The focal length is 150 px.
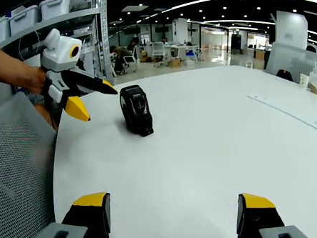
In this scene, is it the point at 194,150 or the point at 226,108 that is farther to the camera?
the point at 226,108

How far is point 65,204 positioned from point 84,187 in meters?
0.04

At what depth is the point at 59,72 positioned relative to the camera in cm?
23.5

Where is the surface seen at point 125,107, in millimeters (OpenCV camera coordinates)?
(-73, -24, 320)

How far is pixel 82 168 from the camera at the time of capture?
22.4 centimetres

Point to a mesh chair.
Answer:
(2,174)

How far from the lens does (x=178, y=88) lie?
1.723ft

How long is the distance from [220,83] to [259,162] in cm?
43.5

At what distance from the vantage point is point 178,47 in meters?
4.05

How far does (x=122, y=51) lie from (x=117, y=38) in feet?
6.24

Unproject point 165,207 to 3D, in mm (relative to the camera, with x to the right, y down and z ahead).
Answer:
(6, 106, 159)

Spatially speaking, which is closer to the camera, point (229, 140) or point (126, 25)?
point (229, 140)

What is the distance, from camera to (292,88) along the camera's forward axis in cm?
54.3

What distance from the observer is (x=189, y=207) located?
0.16 m

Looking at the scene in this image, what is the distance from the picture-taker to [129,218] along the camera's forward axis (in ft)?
0.48

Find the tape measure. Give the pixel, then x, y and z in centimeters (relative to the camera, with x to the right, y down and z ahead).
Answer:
(136, 108), at (-4.1, -2.0, 28.8)

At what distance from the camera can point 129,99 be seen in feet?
0.95

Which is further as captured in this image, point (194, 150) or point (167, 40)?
point (167, 40)

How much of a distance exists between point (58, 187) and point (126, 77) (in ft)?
11.07
